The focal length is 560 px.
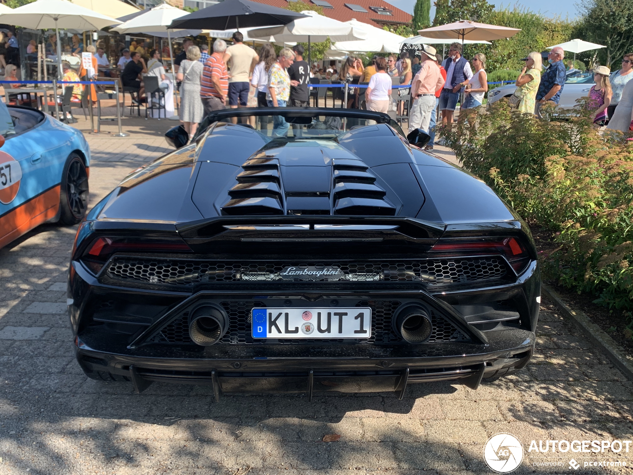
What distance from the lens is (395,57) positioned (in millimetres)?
15812

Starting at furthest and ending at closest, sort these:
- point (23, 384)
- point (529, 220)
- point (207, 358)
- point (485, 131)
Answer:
point (485, 131)
point (529, 220)
point (23, 384)
point (207, 358)

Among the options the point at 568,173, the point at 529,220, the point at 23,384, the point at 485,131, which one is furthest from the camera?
the point at 485,131

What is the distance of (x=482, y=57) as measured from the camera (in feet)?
37.8

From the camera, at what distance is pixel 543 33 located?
35406 millimetres

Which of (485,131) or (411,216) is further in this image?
(485,131)

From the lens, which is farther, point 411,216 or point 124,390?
point 124,390

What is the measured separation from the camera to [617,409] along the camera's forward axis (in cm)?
286

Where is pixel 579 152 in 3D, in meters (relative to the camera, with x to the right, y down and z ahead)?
(2.51, -0.81, 5.38)

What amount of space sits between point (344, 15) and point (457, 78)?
145 ft

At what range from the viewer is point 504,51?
2769 centimetres

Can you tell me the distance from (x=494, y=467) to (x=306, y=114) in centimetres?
260

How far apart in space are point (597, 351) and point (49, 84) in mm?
12577

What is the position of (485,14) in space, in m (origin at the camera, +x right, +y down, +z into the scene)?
(8.65, -11.38, 28.75)

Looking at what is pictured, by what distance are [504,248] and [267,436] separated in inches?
53.5

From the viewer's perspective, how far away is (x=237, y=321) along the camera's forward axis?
7.41 feet

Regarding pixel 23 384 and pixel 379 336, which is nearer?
pixel 379 336

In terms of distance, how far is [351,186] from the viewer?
2539 millimetres

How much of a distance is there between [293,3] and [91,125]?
46.6ft

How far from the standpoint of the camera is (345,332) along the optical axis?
223 cm

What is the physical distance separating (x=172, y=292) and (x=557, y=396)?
2078mm

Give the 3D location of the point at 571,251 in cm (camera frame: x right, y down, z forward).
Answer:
(186, 10, 412)

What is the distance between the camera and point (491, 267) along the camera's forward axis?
2404 mm
